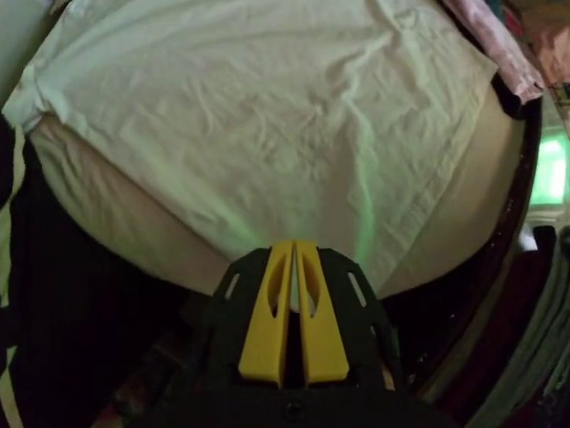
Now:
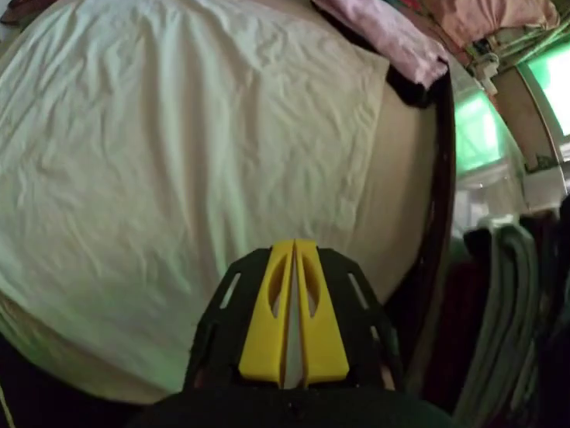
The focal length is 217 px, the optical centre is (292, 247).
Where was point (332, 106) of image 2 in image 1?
[449, 82]
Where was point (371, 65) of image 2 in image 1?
[482, 65]
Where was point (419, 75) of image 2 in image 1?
[519, 90]
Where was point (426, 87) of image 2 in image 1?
[522, 102]
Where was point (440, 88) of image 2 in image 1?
[531, 109]
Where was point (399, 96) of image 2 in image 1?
[498, 100]
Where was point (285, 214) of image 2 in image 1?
[401, 145]
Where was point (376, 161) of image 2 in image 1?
[475, 141]
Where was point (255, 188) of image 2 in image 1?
[382, 115]
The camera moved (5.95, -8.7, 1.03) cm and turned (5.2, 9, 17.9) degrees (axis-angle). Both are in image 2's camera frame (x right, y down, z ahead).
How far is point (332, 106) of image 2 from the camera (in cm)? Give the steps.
Match in image 1: (449, 82)
Lens distortion: too large to triangulate
Estimated depth: about 26.3 cm
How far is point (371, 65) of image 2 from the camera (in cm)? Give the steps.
Match in image 1: (482, 65)
Lens distortion: too large to triangulate
Estimated depth: about 29.8 cm
